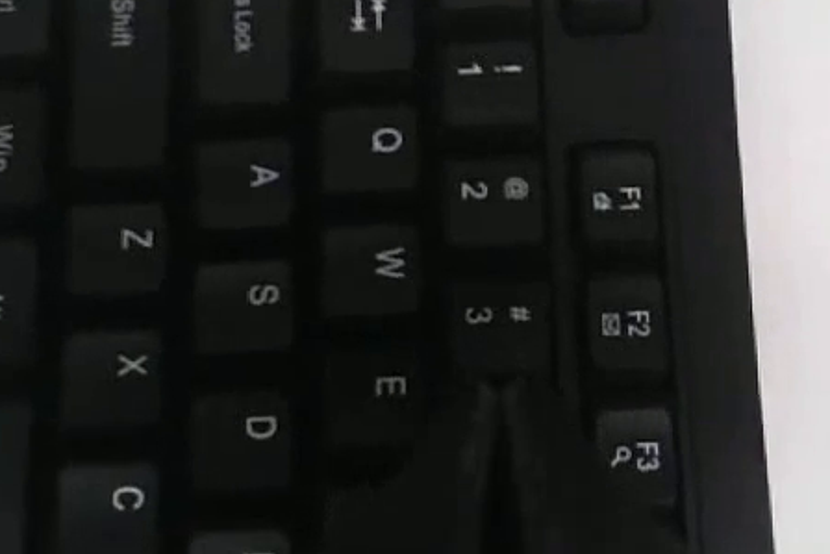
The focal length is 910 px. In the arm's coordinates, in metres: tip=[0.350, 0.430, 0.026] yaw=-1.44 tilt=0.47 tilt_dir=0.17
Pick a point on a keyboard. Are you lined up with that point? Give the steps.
Keyboard: at (173, 202)
Where the gripper would land: (496, 479)
Error right in the picture: about -0.050 m
Error up in the picture: about 0.040 m
Picture right, in the arm's axes = (cos(yaw), sin(yaw)) = (cos(-1.44), sin(-1.44)) = (0.130, -0.991)
Picture up, in the arm's axes = (-sin(yaw), cos(yaw)) = (0.991, 0.130)
Move = error right * picture right + error up * picture up = -0.050 * (0.130, -0.991) + 0.040 * (0.991, 0.130) = (0.033, 0.055) m
Goal = tip + move = (0.350, 0.430) + (0.033, 0.055) = (0.383, 0.485) m
Distance to move = sqrt(0.033^2 + 0.055^2) = 0.064 m
Lined up (within 0.02 m)? 0.064 >= 0.02, so no
